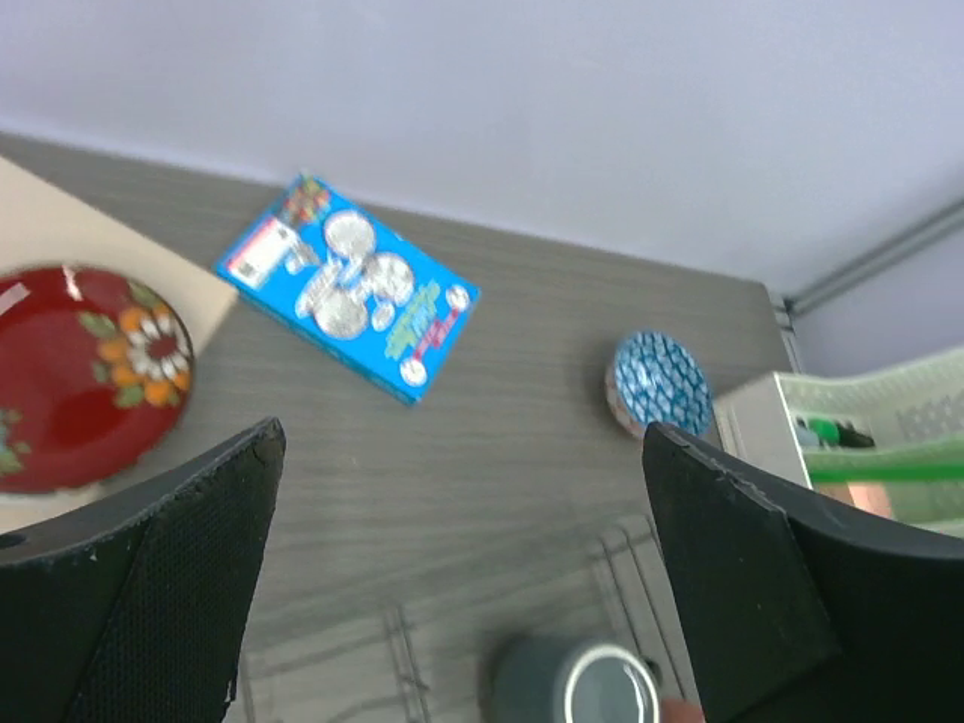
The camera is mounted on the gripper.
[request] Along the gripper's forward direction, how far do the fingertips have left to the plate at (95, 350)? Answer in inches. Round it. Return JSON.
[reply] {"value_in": 7}
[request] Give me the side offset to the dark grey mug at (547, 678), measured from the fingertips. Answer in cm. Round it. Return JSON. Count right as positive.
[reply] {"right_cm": 4}
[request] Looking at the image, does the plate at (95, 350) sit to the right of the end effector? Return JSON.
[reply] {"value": false}
